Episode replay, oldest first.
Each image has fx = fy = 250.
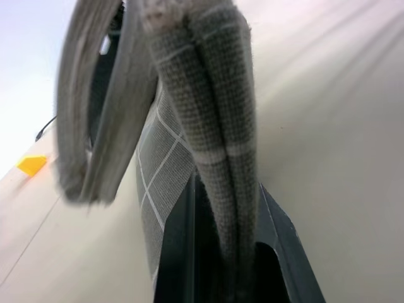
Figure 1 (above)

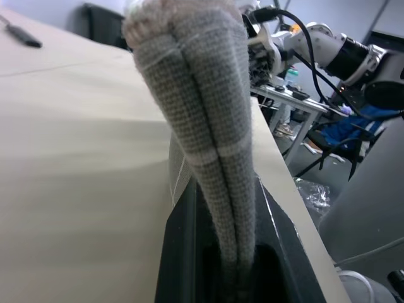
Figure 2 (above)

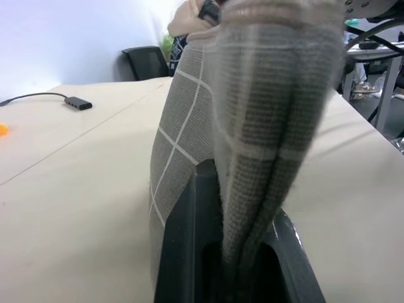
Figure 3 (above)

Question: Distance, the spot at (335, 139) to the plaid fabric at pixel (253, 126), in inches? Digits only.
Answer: 11.2

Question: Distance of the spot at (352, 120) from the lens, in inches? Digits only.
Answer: 13.8

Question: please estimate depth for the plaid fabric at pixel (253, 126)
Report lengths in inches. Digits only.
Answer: 2.3

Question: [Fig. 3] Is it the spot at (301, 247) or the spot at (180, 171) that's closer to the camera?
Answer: spot at (301, 247)

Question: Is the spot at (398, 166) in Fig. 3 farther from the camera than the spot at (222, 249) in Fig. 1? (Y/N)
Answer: Y

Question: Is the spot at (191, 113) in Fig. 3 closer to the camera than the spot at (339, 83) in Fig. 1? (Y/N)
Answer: Y

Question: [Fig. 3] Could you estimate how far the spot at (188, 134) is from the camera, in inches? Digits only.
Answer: 4.3

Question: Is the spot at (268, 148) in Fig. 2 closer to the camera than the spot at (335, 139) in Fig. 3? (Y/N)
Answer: N

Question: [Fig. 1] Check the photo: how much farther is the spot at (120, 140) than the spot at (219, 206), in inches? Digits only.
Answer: 1.5

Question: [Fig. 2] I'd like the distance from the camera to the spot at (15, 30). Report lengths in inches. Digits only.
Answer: 18.3

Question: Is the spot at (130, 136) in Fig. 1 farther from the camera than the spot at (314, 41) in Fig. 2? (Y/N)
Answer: N

